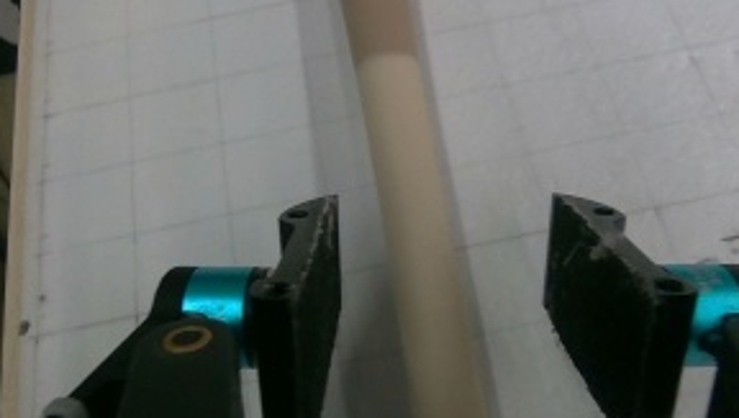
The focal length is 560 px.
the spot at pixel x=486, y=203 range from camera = 0.128 meters
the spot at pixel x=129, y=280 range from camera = 0.131 meters
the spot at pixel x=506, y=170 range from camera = 0.131 meters
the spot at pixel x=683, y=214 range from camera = 0.122 meters
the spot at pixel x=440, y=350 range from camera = 0.111 meters
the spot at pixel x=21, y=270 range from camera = 0.135 meters
